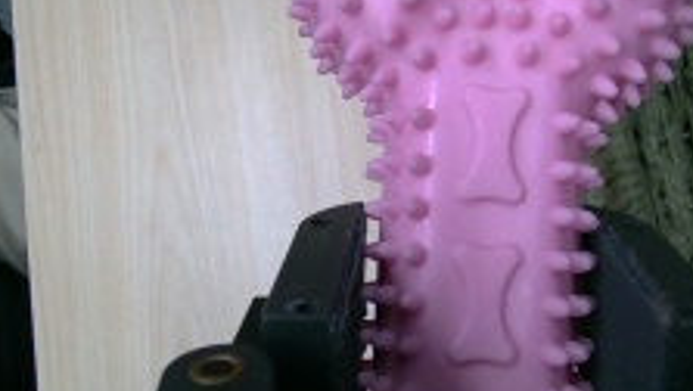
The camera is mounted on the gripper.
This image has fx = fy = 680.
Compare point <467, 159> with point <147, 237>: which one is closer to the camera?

point <467, 159>

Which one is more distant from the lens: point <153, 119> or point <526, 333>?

point <153, 119>

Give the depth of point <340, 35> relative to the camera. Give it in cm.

9

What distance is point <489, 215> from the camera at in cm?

8

